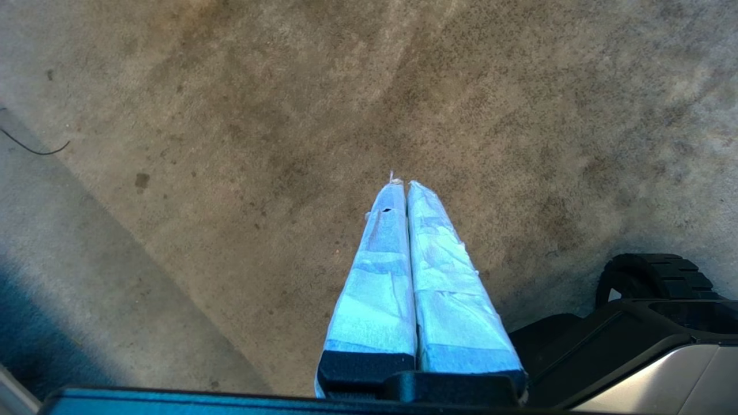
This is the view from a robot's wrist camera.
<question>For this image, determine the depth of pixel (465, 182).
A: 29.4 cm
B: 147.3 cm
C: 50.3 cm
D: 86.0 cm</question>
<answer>C</answer>
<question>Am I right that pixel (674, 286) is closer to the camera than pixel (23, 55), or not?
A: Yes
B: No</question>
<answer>A</answer>
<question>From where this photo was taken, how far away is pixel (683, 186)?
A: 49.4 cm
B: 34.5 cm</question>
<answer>A</answer>
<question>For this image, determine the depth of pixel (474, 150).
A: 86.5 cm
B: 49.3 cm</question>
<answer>B</answer>
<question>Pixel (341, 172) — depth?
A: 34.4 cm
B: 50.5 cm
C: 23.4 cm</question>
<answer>B</answer>
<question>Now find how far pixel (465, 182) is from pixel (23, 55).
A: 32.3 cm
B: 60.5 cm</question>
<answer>B</answer>
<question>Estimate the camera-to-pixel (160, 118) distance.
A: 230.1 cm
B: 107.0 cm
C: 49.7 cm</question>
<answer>C</answer>
